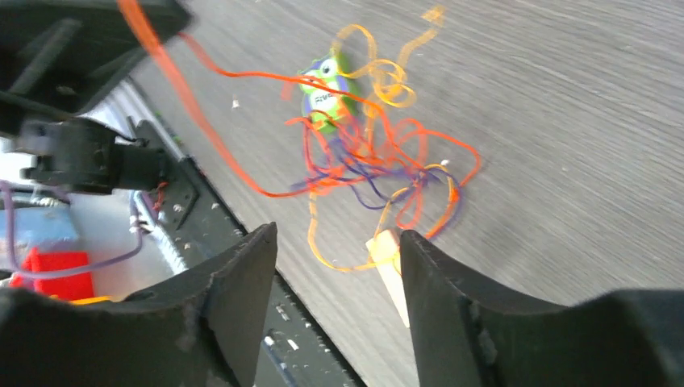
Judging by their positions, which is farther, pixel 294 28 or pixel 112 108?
pixel 112 108

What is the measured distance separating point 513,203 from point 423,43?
0.494 ft

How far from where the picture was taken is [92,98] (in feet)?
0.487

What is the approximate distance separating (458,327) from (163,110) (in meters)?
0.569

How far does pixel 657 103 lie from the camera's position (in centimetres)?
20.4

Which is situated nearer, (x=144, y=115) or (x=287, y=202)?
(x=287, y=202)

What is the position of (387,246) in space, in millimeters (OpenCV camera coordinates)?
(35, 42, 283)

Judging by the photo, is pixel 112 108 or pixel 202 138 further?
pixel 112 108

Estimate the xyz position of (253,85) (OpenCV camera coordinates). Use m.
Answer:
(-0.108, -0.131, 0.414)

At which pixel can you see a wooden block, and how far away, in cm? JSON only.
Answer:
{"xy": [391, 266], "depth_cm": 27.9}

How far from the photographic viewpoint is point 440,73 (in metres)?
0.282

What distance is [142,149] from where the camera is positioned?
0.471 metres

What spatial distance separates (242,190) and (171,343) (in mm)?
367

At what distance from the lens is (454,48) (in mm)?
277

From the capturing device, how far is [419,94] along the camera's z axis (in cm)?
29.2

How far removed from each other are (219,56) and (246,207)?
0.209 metres

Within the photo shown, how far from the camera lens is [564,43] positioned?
23.3cm

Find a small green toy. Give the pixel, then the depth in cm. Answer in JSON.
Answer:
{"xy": [327, 96], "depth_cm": 32.4}

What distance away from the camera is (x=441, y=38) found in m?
0.283
